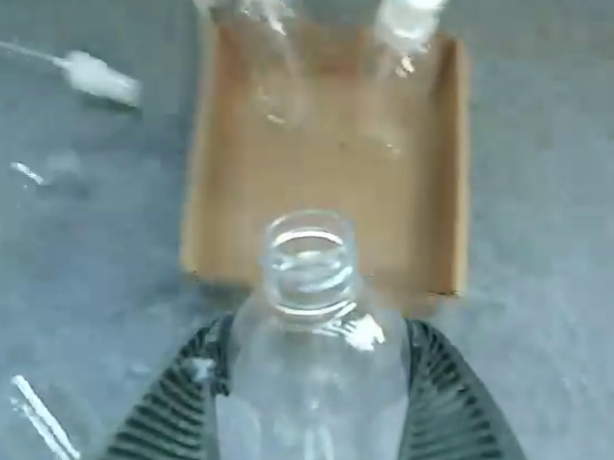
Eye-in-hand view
Distance of the cardboard box located at (331, 195) from the lens, in millimetres? No need to be exact.

The cardboard box located at (331, 195) sits about 318 millimetres away.

Are the camera and the surface at (2, 124) separated by more than 100 millimetres? Reply YES or NO.

YES

If I'm looking through this camera, how far away is the surface at (163, 41), in millimetres? No need to be exact.

Approximately 349 millimetres.

What's the distance from my viewpoint to the surface at (136, 198), in millimetres? No need to be exact.

326 millimetres.

Work out which of the surface at (488, 56) and the surface at (515, 400) is closer to the camera.

The surface at (515, 400) sits closer.

The surface at (49, 61) is less than 800 millimetres from camera, true? Reply YES or NO.

YES

